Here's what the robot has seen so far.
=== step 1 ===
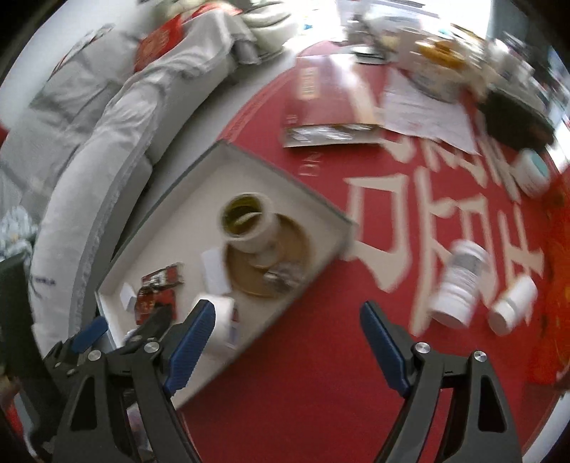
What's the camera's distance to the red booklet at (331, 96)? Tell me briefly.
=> About 261mm from the camera.
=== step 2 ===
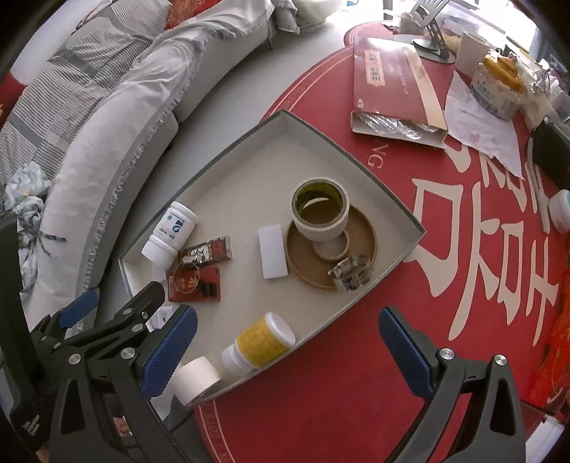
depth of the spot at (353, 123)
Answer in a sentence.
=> The camera is 225mm from the spot at (353, 123).
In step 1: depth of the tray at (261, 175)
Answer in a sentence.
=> The depth is 244mm.
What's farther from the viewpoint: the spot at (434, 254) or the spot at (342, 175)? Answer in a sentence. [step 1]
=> The spot at (342, 175) lies farther out.
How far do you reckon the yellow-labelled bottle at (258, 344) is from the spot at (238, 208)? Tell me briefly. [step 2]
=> Somewhere around 147mm.
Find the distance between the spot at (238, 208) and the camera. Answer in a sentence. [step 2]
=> It's roughly 239mm from the lens.
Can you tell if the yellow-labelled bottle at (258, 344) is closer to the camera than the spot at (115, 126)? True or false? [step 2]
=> true
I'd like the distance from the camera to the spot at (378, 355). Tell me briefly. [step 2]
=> 173mm, roughly.
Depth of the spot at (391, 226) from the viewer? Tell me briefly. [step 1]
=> Around 200mm.
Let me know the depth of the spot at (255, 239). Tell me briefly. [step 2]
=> Approximately 224mm.
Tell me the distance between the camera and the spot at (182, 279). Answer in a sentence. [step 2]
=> That's 218mm.
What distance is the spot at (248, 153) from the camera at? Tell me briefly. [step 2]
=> Roughly 249mm.
